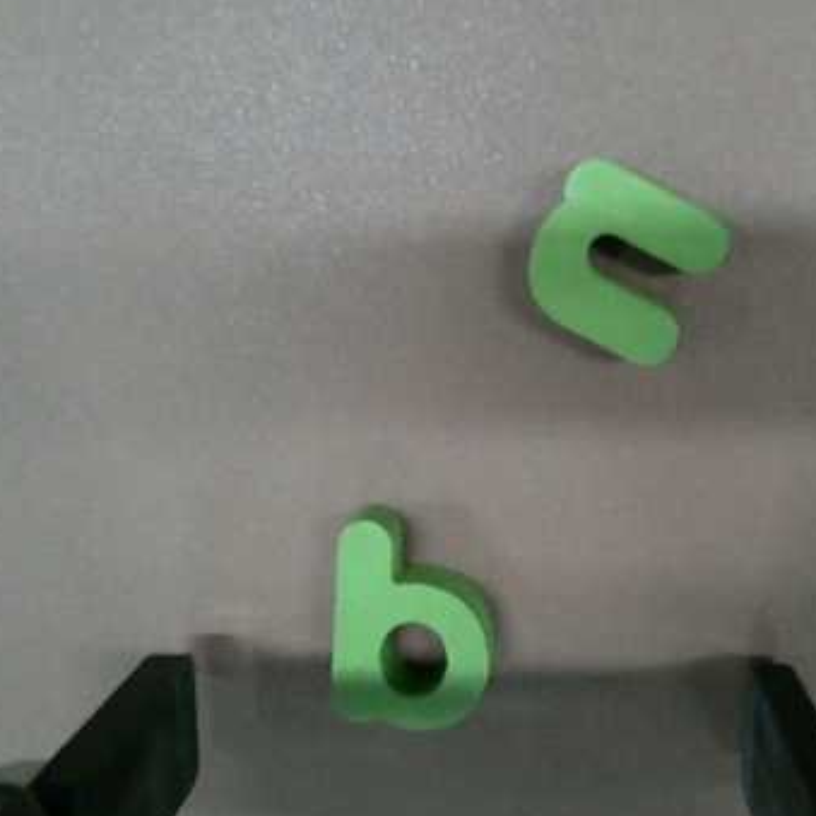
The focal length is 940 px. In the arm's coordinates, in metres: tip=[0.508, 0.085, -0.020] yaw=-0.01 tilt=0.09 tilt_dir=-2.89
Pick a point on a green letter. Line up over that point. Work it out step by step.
Green letter: pixel (381, 595)
Spot straight below the gripper: (471, 707)
Gap right in the image ~ -0.010 m
Gap up in the image ~ 0.029 m
Image right, in the arm's axes = (cos(yaw), sin(yaw)) = (cos(-0.01), sin(-0.01)) = (1.000, -0.010)
Image up, in the arm's axes = (-sin(yaw), cos(yaw)) = (0.010, 1.000)
Move = gap right * image right + gap up * image up = -0.010 * (1.000, -0.010) + 0.029 * (0.010, 1.000) = (-0.010, 0.029) m
Goal = tip + move = (0.508, 0.085) + (-0.010, 0.029) = (0.498, 0.114) m
Length of the move = sqrt((-0.010)**2 + 0.029**2) = 0.031 m
Lined up before the move (within 0.02 m)? 0.031 >= 0.02, so no
